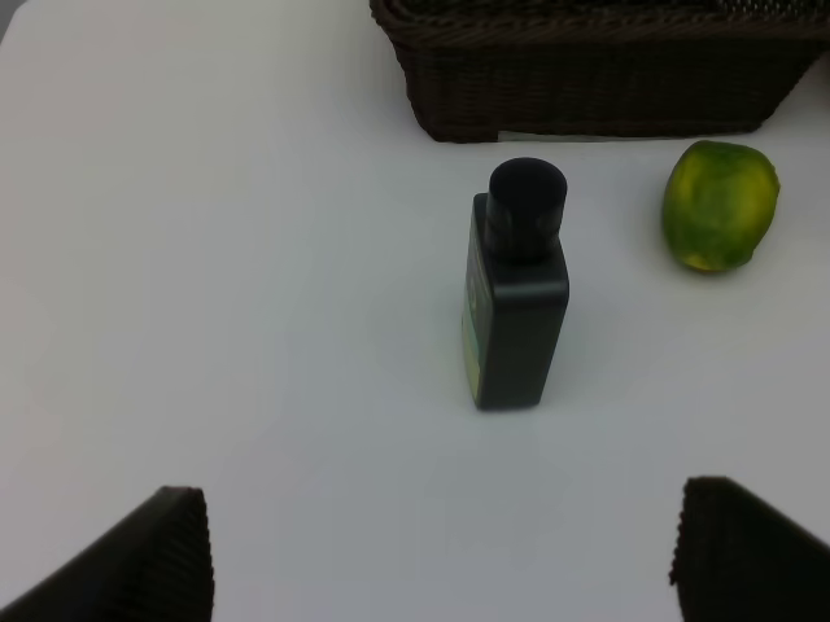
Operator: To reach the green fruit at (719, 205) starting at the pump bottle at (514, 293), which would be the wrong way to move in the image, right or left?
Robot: left
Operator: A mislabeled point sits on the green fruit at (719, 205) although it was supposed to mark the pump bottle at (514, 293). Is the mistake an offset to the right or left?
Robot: right
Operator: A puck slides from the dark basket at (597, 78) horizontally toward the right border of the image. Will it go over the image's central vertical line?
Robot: no
